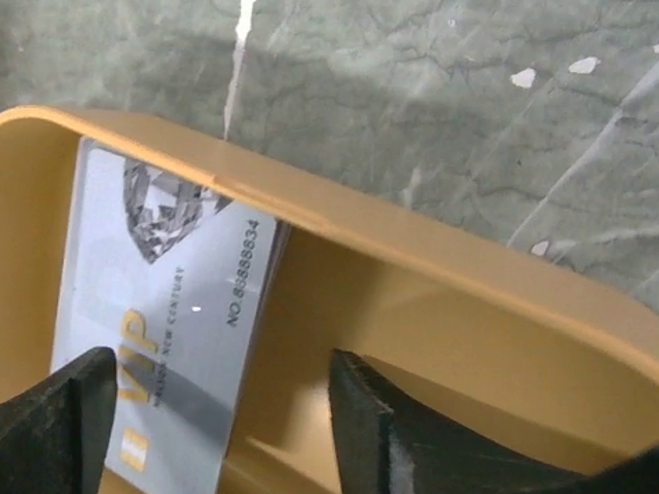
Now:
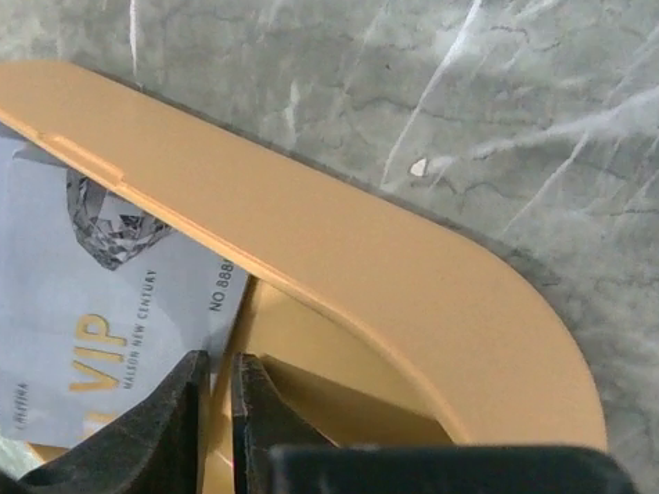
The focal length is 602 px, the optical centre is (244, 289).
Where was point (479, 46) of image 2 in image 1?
[611, 154]
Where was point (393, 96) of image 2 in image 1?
[522, 187]
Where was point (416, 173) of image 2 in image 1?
[536, 253]
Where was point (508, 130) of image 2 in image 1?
[631, 222]
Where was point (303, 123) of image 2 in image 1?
[422, 203]
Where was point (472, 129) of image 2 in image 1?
[598, 219]
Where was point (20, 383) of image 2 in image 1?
hidden
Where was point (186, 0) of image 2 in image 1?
[302, 84]
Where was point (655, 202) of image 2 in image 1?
out of view
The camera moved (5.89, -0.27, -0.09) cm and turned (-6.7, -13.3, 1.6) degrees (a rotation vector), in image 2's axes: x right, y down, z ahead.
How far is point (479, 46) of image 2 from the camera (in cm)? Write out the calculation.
In image 1: (611, 154)
Lens distortion: small
Corrected for the turn = (611, 154) rotated by (6.7, 13.3, -1.6) degrees = (855, 26)
Disparity in x = 855 - 479 = 376 px
Pixels from centre = 855 - 244 = 611 px
Depth = (focal length × move right - pixels from centre × move ahead) / disparity = (602 × 5.89 - 611 × (-0.09)) / 376 = (3545.78 - (-54.99)) / 376 = 3600.77 / 376 = 9.6 cm
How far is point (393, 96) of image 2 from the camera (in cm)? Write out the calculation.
In image 1: (522, 187)
Lens distortion: small
Corrected for the turn = (522, 187) rotated by (6.7, 13.3, -1.6) degrees = (724, 79)
Disparity in x = 724 - 393 = 331 px
Pixels from centre = 724 - 244 = 480 px
Depth = (focal length × move right - pixels from centre × move ahead) / disparity = (602 × 5.89 - 480 × (-0.09)) / 331 = (3545.78 - (-43.2)) / 331 = 3588.98 / 331 = 10.8 cm
